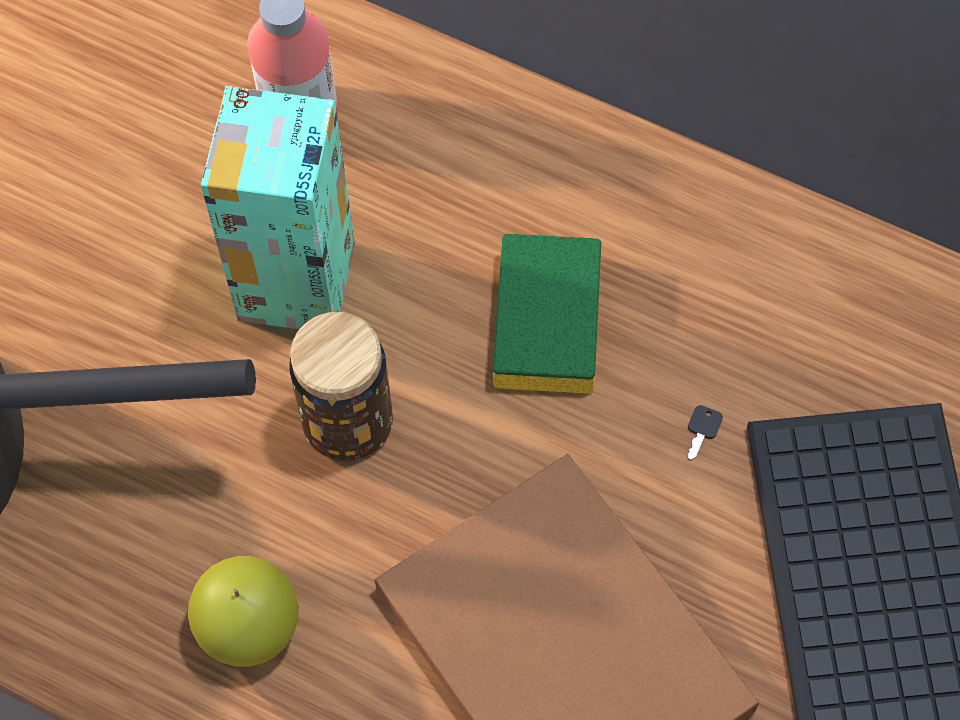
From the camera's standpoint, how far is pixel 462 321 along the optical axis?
1.39 meters

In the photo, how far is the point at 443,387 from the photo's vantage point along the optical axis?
137.3cm

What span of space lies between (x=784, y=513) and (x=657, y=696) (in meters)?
0.15

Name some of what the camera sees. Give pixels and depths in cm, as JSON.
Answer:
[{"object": "key", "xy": [703, 427], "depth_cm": 135.5}]

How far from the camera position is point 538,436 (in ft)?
4.45

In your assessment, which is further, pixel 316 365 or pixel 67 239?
pixel 67 239

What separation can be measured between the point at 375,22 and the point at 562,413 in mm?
343

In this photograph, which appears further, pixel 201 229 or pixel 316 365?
pixel 201 229

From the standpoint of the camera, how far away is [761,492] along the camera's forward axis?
132.5 cm

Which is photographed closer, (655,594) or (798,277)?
(655,594)

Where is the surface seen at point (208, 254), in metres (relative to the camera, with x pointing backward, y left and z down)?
(-1.419, 0.190, -0.074)

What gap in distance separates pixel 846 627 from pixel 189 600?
41.5 centimetres

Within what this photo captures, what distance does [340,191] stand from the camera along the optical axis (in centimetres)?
132.4

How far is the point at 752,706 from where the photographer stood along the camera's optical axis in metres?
1.25

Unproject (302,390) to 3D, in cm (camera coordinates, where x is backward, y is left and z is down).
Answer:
(-127.0, 11.1, 1.9)

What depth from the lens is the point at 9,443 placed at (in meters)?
1.32

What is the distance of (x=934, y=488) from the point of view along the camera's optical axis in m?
1.32

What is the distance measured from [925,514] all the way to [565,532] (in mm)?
235
